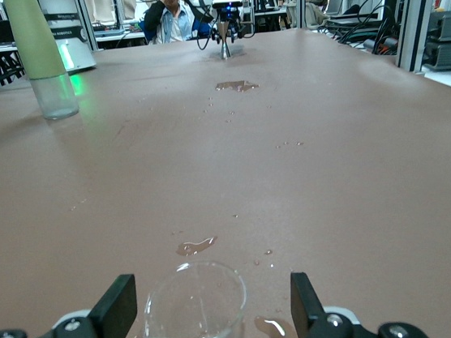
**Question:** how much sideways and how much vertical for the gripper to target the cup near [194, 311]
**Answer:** Left: 1.7 centimetres and down: 4.7 centimetres.

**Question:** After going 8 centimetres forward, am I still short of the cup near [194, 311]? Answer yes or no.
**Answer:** No.

